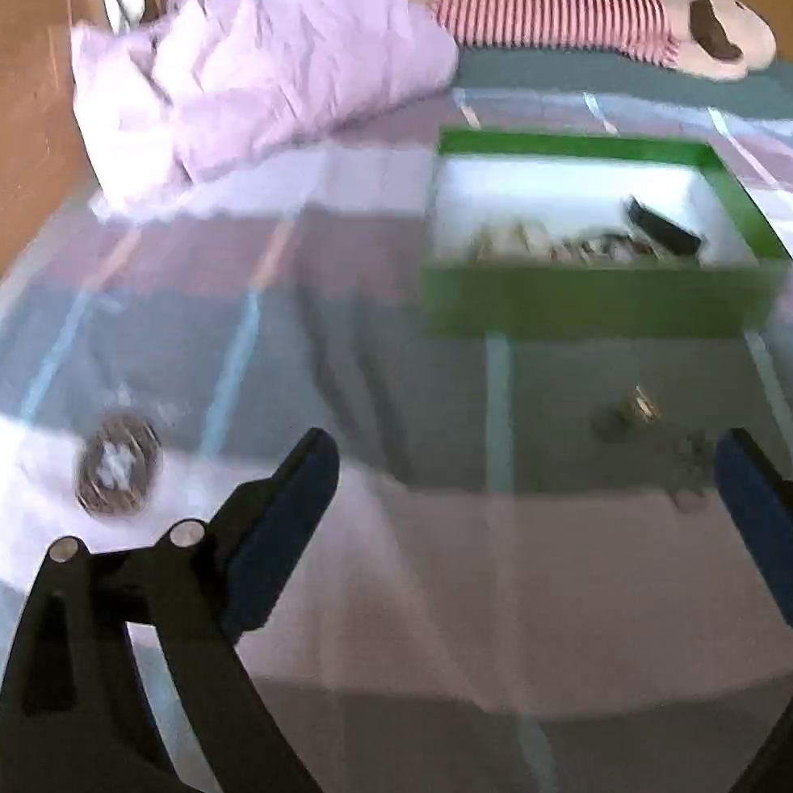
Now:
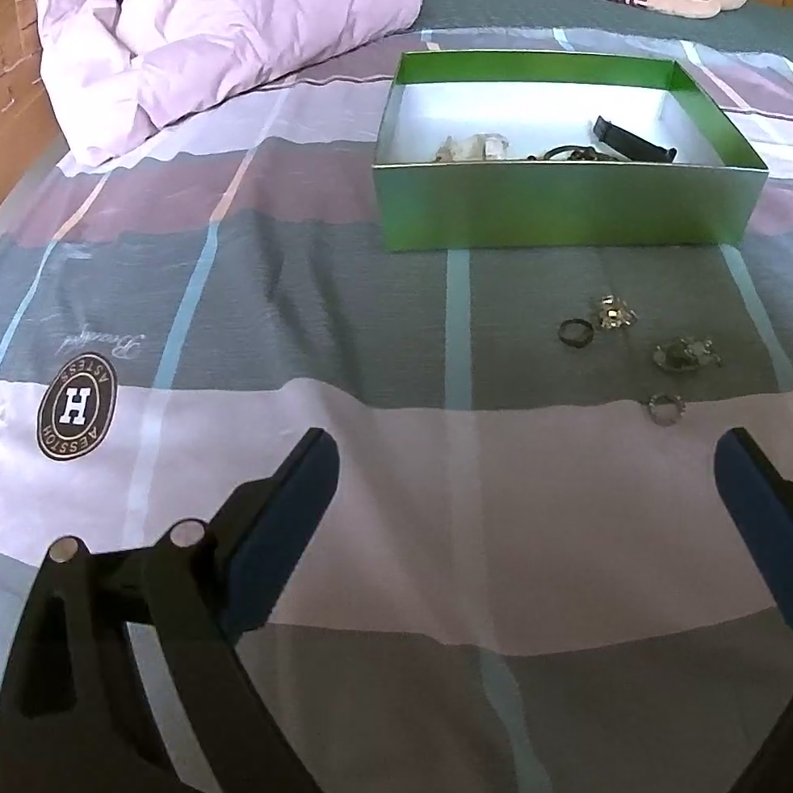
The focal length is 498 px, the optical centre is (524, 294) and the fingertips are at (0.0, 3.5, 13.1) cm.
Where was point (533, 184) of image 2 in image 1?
[572, 278]
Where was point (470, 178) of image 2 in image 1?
[512, 270]
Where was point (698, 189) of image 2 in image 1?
[728, 281]
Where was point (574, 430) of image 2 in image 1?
[604, 517]
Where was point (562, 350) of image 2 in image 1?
[595, 440]
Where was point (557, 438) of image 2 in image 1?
[589, 524]
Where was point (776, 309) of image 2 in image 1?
out of view
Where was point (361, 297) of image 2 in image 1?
[403, 379]
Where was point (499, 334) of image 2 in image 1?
[537, 424]
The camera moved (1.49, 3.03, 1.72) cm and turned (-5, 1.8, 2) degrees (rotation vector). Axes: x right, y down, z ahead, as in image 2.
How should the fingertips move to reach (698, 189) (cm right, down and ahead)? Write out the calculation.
Same point in image 1: (728, 281)
Lens distortion: too large to triangulate
Estimated depth ≈ 32.3 cm
Right of the camera ≈ 12.0 cm
Down from the camera ≈ -7.2 cm
Offset = (right, down, depth) − fingertips = (12.0, -7.2, 32.3) − (0.0, 3.5, 13.1) = (12.0, -10.7, 19.2) cm
Between the fingers? no
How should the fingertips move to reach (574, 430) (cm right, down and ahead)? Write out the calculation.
Same point in image 1: (604, 517)
Lens distortion: too large to triangulate
Estimated depth ≈ 25.7 cm
Right of the camera ≈ 2.7 cm
Down from the camera ≈ 7.3 cm
Offset = (right, down, depth) − fingertips = (2.7, 7.3, 25.7) − (0.0, 3.5, 13.1) = (2.7, 3.8, 12.6) cm
Between the fingers? no
